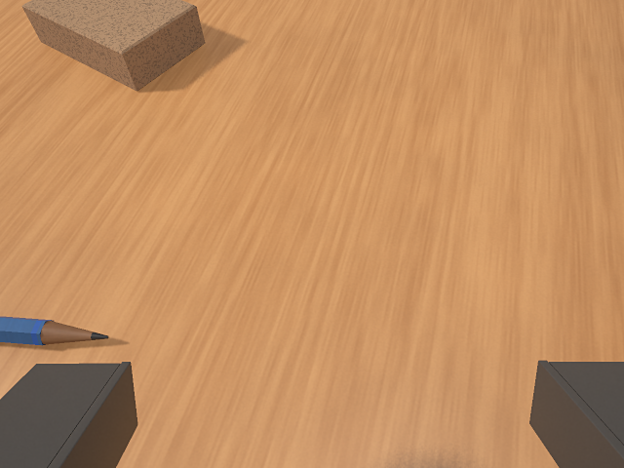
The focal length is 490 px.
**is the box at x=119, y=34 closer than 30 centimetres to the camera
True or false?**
true

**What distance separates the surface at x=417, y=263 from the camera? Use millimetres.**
160 millimetres

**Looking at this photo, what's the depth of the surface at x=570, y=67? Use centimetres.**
22 centimetres

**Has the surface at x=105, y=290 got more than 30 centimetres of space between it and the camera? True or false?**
false

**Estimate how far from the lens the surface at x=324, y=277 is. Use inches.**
6 inches

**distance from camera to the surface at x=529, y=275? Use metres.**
0.16 metres

